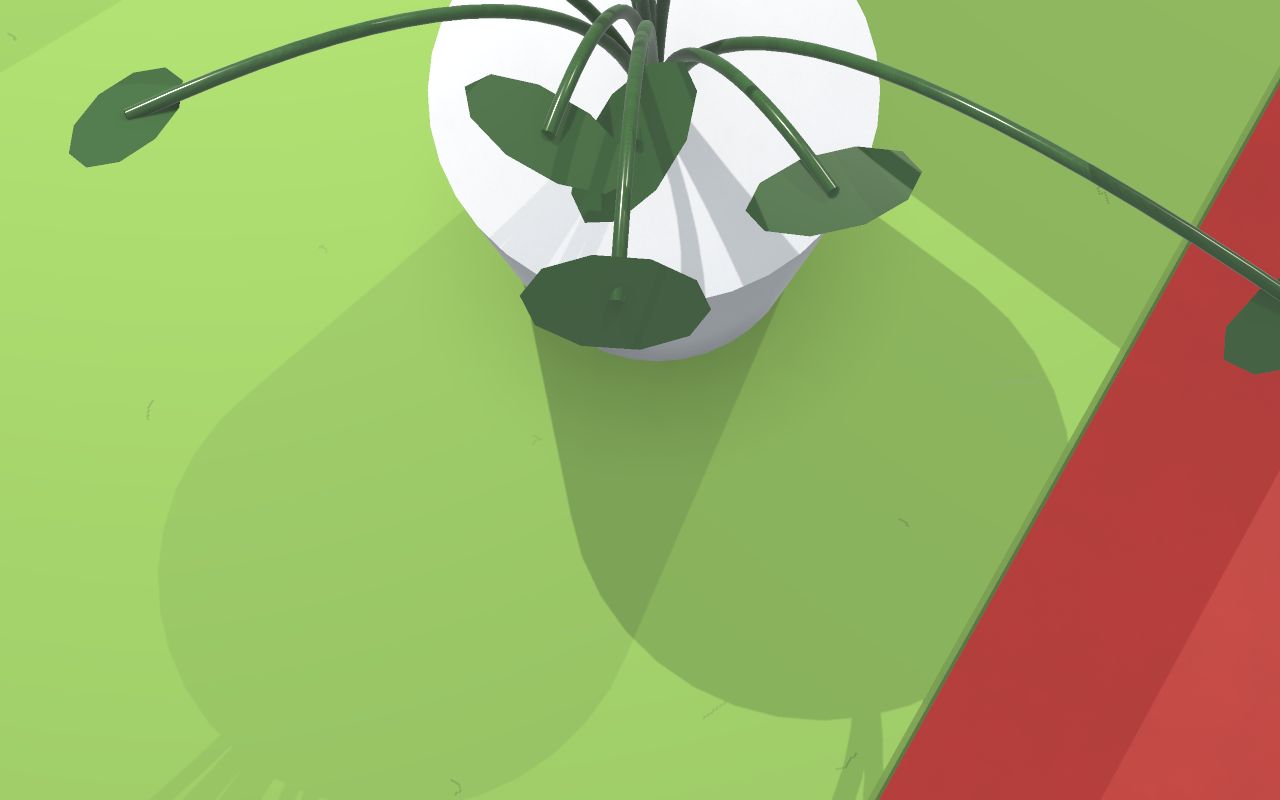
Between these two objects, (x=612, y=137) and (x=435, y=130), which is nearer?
(x=612, y=137)

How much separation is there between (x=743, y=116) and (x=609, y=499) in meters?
0.157

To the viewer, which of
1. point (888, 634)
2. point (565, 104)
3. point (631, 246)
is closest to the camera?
point (565, 104)

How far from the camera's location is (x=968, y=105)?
0.949 metres

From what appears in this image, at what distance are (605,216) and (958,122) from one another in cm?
30.8

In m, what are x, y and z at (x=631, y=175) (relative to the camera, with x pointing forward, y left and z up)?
(0.919, 0.002, 0.056)

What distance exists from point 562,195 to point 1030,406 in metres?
0.197

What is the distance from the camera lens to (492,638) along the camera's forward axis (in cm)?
118.8

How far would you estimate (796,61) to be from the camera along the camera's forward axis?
1112 millimetres

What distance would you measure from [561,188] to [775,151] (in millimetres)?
66

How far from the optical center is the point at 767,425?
1.208m

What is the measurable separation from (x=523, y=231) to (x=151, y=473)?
0.183m

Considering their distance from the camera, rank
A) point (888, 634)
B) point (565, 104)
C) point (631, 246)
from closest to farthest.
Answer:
point (565, 104) → point (631, 246) → point (888, 634)

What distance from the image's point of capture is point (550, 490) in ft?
3.945

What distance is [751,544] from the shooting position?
47.10 inches

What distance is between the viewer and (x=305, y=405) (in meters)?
1.212

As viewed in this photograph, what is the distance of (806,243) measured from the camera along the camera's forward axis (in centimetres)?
109.5

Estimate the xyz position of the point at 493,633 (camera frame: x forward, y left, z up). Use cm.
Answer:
(118.9, 4.8, -7.6)

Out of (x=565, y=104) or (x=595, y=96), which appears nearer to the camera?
(x=565, y=104)

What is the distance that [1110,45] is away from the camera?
1245 mm

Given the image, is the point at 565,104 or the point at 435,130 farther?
the point at 435,130

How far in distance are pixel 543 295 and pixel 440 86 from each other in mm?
226

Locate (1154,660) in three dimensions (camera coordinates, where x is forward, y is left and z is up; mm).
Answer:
(2132, -300, -152)
